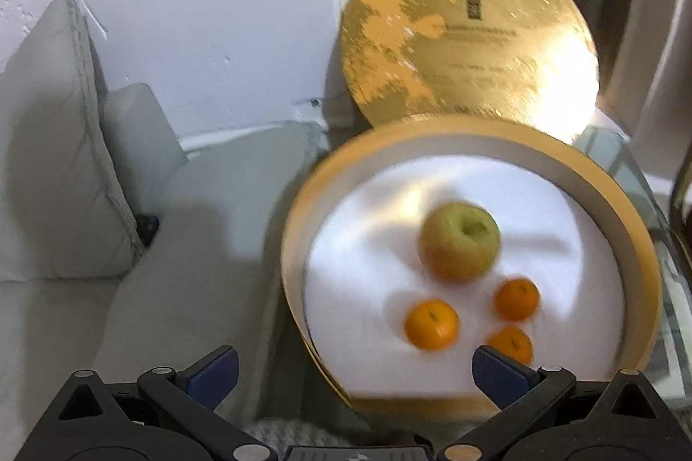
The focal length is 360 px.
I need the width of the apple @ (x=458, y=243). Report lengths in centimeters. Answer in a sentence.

The width across the apple @ (x=458, y=243) works out to 7.4cm.

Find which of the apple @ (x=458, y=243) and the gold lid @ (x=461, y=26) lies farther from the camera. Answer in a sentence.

Measured from the camera, the farther of the apple @ (x=458, y=243) and the gold lid @ (x=461, y=26) is the gold lid.

